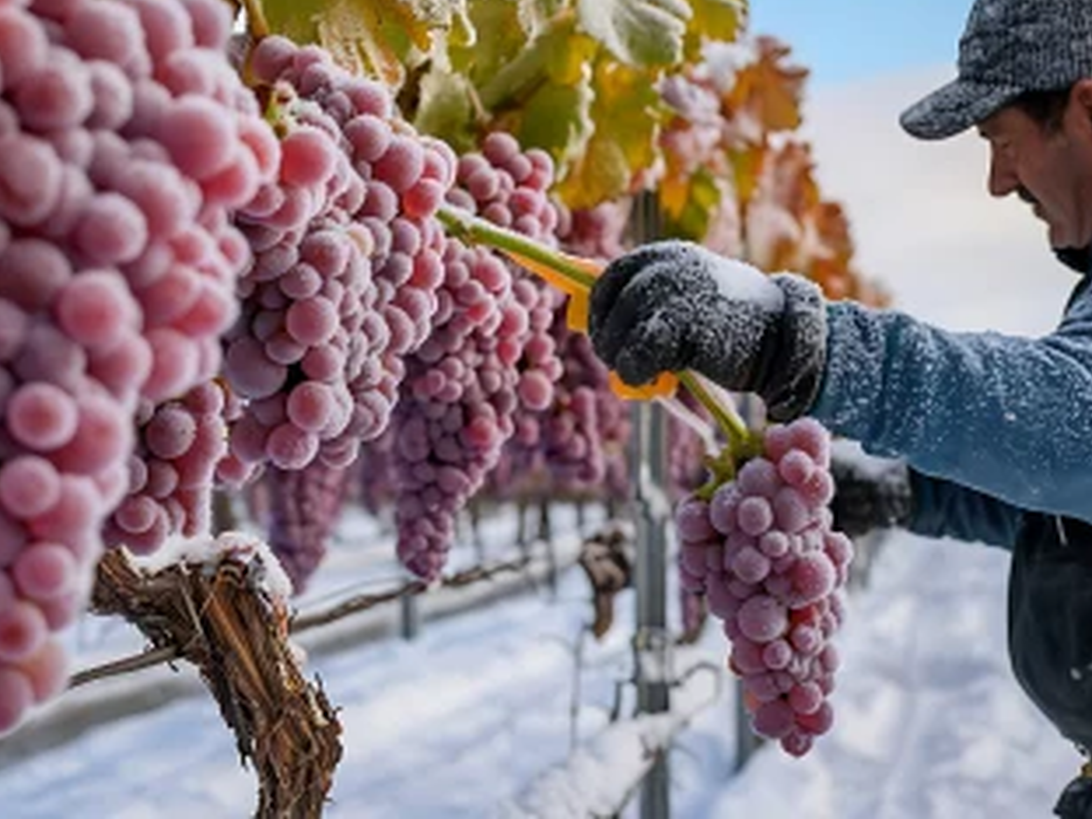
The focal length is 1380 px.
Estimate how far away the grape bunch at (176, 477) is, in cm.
83.0
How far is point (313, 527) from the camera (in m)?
2.889
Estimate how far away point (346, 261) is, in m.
0.926
